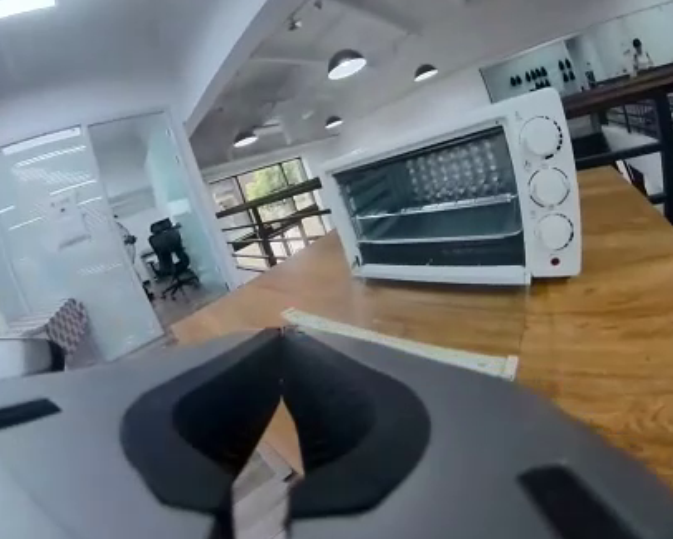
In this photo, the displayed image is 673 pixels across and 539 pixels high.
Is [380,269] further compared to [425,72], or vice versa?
[425,72]

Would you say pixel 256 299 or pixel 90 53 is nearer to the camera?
pixel 256 299

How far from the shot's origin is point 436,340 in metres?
0.361

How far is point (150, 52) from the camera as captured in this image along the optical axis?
1674 mm

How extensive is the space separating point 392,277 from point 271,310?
0.277m

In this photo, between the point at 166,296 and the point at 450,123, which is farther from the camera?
the point at 166,296

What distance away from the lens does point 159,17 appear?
4.869 feet

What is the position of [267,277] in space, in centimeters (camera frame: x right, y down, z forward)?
(-21.3, 3.1, 77.8)

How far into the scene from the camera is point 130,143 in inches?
83.36

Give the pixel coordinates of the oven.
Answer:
(455,208)

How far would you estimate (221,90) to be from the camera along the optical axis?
1.819 m

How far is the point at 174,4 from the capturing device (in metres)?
1.291

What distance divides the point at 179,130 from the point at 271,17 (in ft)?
5.772

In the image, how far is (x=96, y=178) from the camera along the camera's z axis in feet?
5.351

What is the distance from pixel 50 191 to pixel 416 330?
2.961 meters

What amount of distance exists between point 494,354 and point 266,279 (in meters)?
0.623

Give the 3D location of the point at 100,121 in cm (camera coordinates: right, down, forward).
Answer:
(-236.0, -138.9, 152.2)

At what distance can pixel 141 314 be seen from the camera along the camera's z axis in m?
2.147
